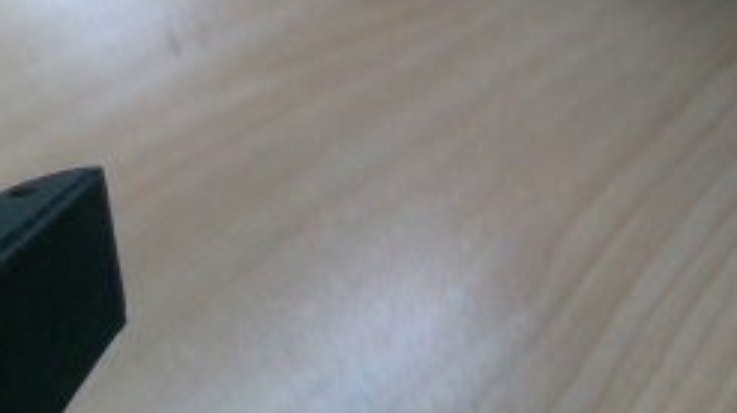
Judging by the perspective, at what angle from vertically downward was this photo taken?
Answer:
approximately 34°
